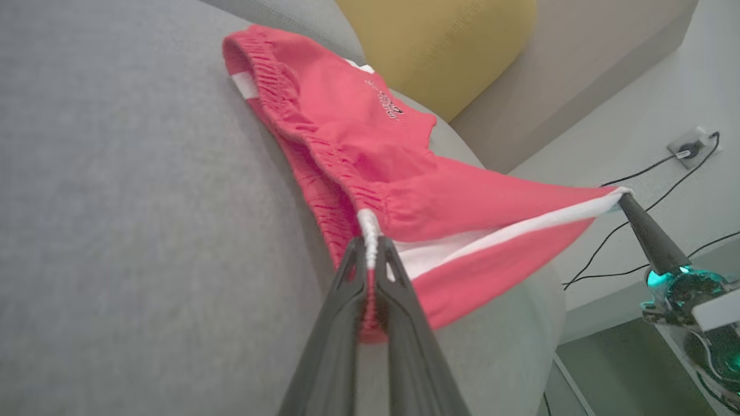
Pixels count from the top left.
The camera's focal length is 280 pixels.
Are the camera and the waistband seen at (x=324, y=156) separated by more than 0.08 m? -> yes
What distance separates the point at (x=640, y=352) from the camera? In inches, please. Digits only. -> 27.8
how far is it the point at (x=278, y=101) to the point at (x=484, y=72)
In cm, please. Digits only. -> 73.8
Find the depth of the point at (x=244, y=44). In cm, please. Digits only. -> 17.8
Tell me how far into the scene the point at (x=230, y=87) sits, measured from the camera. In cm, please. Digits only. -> 18.2
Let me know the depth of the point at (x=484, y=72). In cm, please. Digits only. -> 75.2
